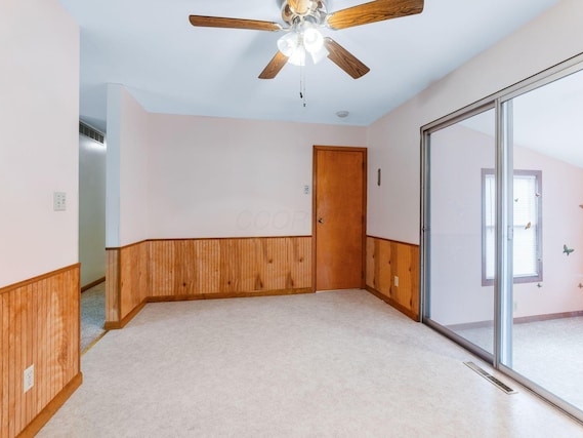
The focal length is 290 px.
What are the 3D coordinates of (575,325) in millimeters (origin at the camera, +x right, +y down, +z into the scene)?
(1763, 662, 1736)

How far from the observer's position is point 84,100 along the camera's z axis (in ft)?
10.8

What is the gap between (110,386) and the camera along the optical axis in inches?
77.3

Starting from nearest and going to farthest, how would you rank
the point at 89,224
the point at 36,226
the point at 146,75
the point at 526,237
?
the point at 36,226 → the point at 526,237 → the point at 146,75 → the point at 89,224

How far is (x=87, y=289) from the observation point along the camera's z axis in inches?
170

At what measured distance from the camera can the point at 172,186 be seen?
12.6 feet

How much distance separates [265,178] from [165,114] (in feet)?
5.00

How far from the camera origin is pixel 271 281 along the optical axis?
401 centimetres

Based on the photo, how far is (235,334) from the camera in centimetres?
275

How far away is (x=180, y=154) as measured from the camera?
12.6ft

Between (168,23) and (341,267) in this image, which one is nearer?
(168,23)

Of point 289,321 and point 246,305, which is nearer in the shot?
point 289,321

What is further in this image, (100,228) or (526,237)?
(100,228)

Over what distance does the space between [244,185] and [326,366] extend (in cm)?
257

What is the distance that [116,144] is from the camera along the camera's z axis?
9.50 ft

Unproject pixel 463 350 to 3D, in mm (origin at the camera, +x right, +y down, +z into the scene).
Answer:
(1445, 1099, 2374)

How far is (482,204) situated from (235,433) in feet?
7.83

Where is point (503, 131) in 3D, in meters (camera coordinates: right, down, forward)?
(1.54, -0.63, 2.05)

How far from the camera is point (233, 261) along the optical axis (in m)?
3.93

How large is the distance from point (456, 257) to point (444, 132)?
1.21 metres

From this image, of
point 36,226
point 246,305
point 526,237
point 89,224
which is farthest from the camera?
point 89,224

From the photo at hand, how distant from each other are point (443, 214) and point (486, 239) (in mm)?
564

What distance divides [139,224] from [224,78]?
194cm
